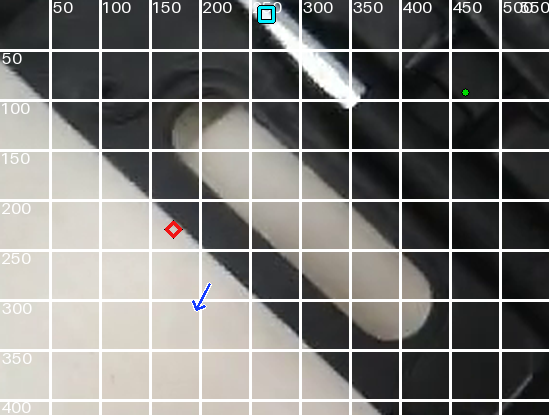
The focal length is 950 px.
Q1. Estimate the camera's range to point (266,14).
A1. 10.9 inches.

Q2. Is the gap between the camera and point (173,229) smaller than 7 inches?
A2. no

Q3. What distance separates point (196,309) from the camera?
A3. Approximately 12.0 inches.

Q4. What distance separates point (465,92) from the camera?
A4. Around 11.0 inches.

